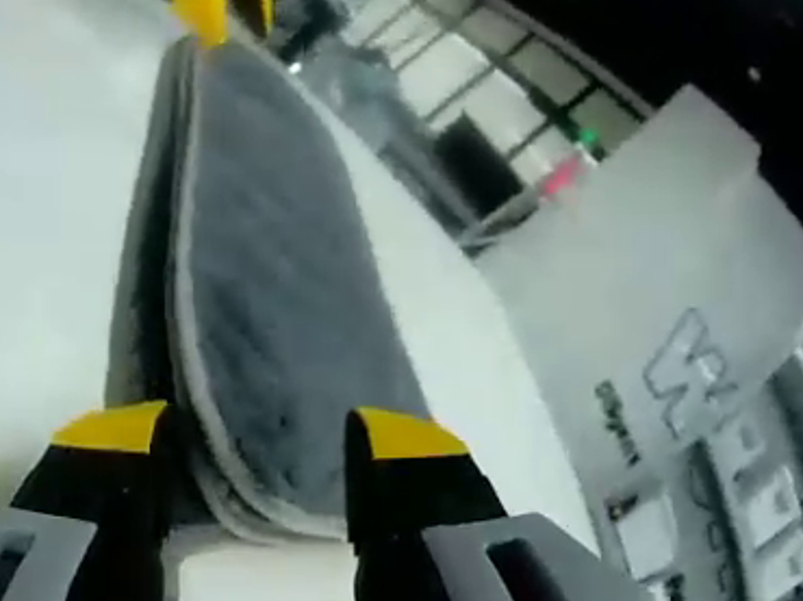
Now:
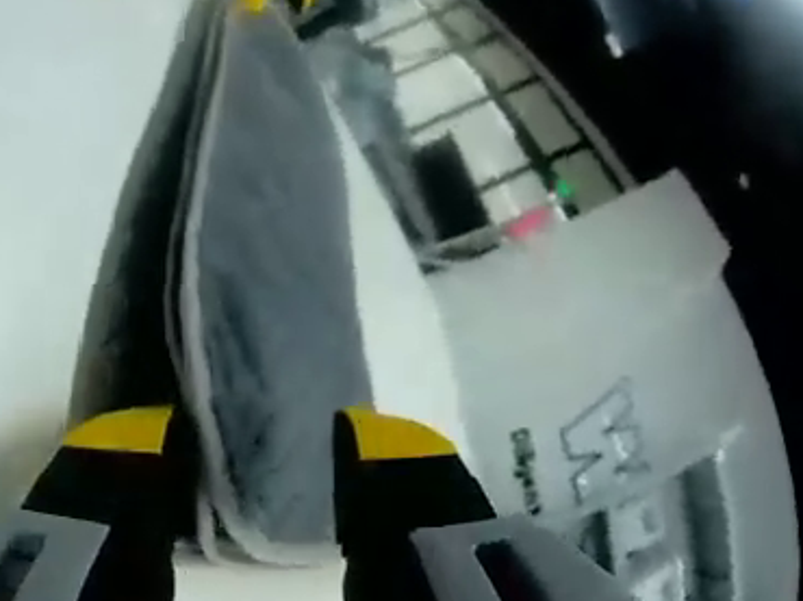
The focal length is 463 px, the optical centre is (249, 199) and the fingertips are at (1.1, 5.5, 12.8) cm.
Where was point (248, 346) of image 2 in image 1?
[258, 342]
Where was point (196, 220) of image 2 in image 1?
[185, 242]
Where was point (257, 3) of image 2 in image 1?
[219, 37]
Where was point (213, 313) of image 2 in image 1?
[212, 318]
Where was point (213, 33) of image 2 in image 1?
[185, 75]
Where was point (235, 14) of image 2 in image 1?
[202, 52]
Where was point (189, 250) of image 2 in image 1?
[181, 269]
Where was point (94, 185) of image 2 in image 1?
[100, 230]
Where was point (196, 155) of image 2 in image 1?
[181, 185]
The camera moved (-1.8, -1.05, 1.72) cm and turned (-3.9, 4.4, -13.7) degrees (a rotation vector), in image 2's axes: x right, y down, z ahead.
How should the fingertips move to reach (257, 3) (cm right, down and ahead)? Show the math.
Match in image 1: (219, 37)
Lens distortion: small
With the camera's turn undone = (219, 37) rotated by (3.9, -4.4, 13.7) degrees = (227, -7)
Parallax in x = 227 − 257 = -30 px
Pixels from centre = 227 − 249 = -22 px
Depth = (focal length × move right − pixels from centre × move ahead) ÷ parallax = (463 × (-1.8) − (-22) × 1.72) ÷ (-30) = (-833.4 − (-37.84)) ÷ (-30) = -795.56 ÷ (-30) = 26.5 cm
Right of the camera ≈ 0.5 cm
Down from the camera ≈ -12.0 cm
From the fingertips = (right, down, depth) − fingertips = (0.5, -12.0, 26.5) − (1.1, 5.5, 12.8) = (-0.6, -17.5, 13.7) cm
Between the fingers? no
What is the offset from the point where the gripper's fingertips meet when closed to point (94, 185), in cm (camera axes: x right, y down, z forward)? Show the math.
Match in image 1: (100, 230)
Lens distortion: small
With the camera's turn undone = (100, 230) rotated by (3.9, -4.4, 13.7) degrees = (61, 158)
Parallax in x = 61 − 94 = -33 px
Pixels from centre = 61 − 249 = -188 px
Depth = (focal length × move right − pixels from centre × move ahead) ÷ parallax = (463 × (-1.8) − (-188) × 1.72) ÷ (-33) = (-833.4 − (-323.36)) ÷ (-33) = -510.04 ÷ (-33) = 15.5 cm
Right of the camera ≈ -5.4 cm
Down from the camera ≈ -0.5 cm
From the fingertips = (right, down, depth) − fingertips = (-5.4, -0.5, 15.5) − (1.1, 5.5, 12.8) = (-6.5, -6.0, 2.7) cm
Between the fingers? no
